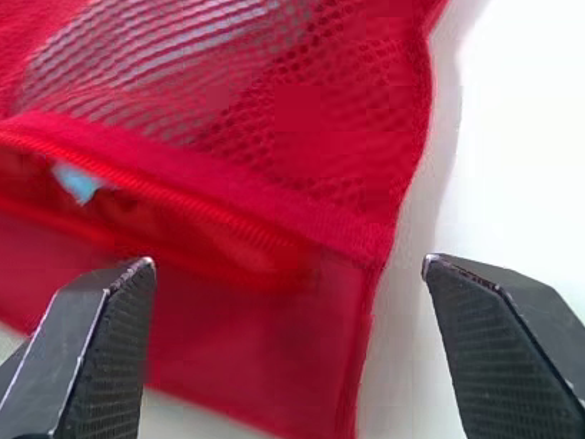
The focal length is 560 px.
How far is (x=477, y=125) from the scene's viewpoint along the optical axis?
0.470 feet

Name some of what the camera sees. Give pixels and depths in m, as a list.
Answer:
- fabric (199, 32): 0.154 m

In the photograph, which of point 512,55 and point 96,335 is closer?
point 96,335

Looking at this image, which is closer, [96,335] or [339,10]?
[96,335]

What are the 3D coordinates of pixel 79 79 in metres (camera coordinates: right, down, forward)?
(-0.058, -0.038, 0.147)

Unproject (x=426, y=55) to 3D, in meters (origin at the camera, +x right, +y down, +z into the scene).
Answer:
(0.035, -0.044, 0.157)

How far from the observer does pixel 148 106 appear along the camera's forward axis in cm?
14.1

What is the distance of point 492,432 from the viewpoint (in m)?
0.080

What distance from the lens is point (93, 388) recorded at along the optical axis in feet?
0.207

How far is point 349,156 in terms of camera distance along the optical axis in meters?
0.142

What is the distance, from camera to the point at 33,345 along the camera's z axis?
0.064m

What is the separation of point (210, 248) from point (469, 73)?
8.1 centimetres

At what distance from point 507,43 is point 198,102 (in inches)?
3.21

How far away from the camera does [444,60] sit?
0.155 meters

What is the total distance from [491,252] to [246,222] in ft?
0.179

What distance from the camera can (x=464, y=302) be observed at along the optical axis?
0.088 meters

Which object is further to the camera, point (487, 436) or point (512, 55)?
point (512, 55)

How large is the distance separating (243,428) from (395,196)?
64 mm
